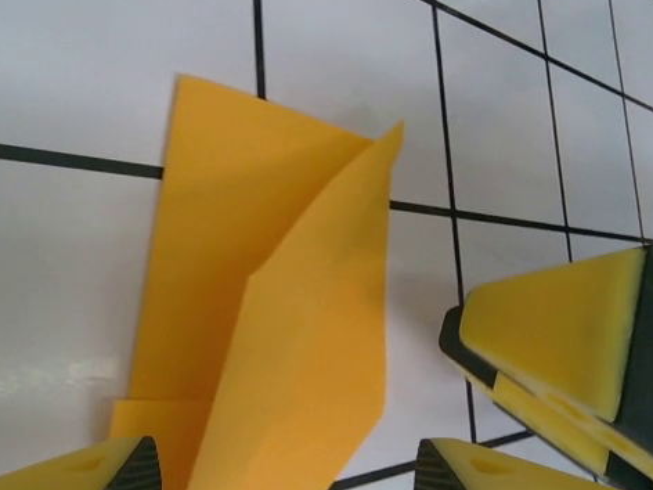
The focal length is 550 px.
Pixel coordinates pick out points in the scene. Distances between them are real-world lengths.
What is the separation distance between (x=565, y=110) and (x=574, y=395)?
26.1cm

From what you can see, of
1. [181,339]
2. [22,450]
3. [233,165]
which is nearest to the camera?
[22,450]

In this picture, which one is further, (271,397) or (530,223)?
(530,223)

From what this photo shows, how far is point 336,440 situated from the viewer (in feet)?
0.600

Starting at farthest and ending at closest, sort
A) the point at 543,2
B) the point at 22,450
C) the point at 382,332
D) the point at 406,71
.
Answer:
the point at 543,2
the point at 406,71
the point at 382,332
the point at 22,450

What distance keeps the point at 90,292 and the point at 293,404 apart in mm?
73

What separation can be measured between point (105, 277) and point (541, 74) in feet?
0.896

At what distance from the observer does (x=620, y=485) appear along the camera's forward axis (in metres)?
0.158

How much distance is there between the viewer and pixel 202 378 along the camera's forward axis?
0.511 feet

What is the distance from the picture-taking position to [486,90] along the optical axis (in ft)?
0.918

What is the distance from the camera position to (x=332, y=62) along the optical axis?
21.2 centimetres

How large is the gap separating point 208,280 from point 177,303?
0.012 m

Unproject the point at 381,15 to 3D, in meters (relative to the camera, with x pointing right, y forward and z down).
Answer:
(0.023, 0.235, -0.096)

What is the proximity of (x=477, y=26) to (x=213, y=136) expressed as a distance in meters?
0.177

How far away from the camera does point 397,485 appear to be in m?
0.199

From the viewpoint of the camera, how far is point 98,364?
5.41 inches

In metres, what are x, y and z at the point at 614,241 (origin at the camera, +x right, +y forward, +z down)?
(0.175, 0.348, -0.002)

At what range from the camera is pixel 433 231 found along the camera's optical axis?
0.235m

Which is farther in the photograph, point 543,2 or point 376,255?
point 543,2

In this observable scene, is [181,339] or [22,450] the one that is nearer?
[22,450]

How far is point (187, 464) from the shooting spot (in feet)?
0.485

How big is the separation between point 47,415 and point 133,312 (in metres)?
0.034

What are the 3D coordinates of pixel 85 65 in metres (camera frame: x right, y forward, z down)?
(-0.067, 0.148, -0.050)
